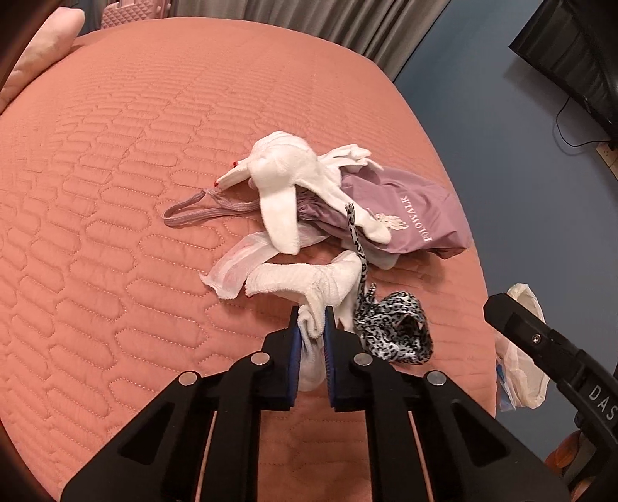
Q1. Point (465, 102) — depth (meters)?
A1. ~0.849 m.

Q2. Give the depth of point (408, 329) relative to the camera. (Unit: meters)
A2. ~0.147 m.

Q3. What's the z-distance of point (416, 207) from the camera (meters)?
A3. ~0.192 m.

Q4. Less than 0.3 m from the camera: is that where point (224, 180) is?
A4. Yes.

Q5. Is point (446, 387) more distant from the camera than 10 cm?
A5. No.

